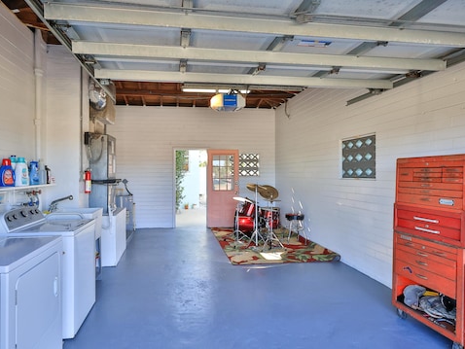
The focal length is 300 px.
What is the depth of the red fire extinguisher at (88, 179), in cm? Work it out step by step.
Endpoints: (87, 168), (87, 193)
Physical size ≈ 36.3 cm
Size in pixels = 193 − 168 = 25 px
Distance from the camera = focal length × physical size / size in pixels = 300 × 36.3 / 25 = 435.6 cm
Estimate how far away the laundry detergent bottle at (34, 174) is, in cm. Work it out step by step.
Endpoints: (33, 160), (34, 184)
Physical size ≈ 27.3 cm
Size in pixels = √((34 − 33)² + (184 − 160)²) = 24 px
Distance from the camera = focal length × physical size / size in pixels = 300 × 27.3 / 24 = 341.2 cm
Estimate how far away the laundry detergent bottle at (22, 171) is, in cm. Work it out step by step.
Endpoints: (20, 156), (22, 186)
Physical size ≈ 29.3 cm
Size in pixels = √((22 − 20)² + (186 − 156)²) = 30 px
Distance from the camera = focal length × physical size / size in pixels = 300 × 29.3 / 30 = 293.0 cm
